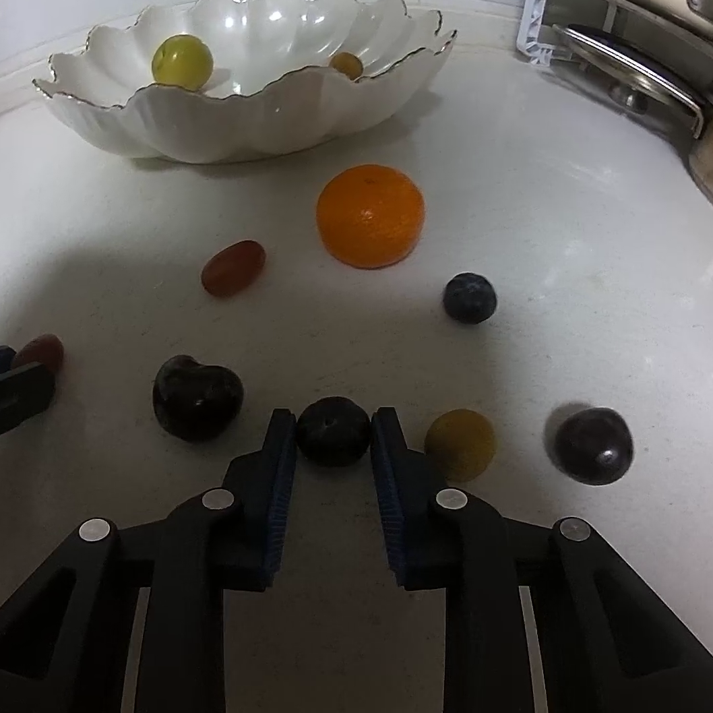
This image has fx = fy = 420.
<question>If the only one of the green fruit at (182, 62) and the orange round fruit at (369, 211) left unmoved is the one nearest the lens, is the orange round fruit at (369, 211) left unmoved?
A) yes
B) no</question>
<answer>A</answer>
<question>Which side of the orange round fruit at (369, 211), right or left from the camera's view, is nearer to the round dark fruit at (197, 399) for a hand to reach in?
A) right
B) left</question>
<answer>B</answer>
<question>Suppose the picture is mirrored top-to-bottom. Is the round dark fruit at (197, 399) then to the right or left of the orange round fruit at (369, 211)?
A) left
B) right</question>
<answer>A</answer>
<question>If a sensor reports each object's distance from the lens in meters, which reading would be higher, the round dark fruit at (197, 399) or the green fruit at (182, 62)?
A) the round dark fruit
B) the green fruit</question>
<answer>B</answer>
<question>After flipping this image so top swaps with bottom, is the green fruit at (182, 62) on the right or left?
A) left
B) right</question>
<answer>A</answer>
